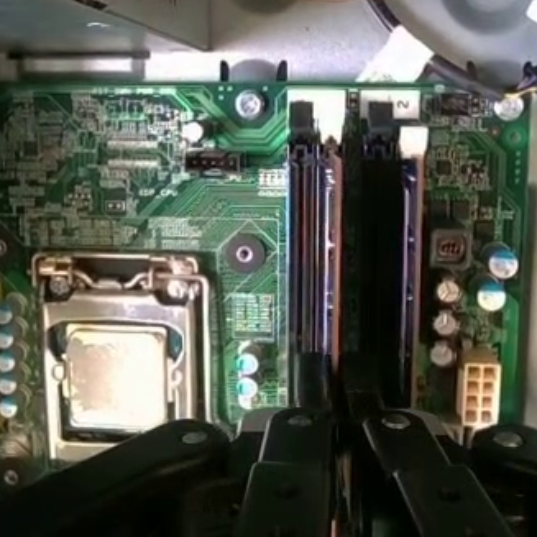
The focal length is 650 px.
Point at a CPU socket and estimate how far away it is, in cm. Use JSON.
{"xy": [123, 314], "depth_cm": 19.1}
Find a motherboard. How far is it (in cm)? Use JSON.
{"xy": [13, 276], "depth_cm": 19.6}
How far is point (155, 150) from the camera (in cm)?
18.9
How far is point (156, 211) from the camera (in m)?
0.191
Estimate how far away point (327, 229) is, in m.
0.164
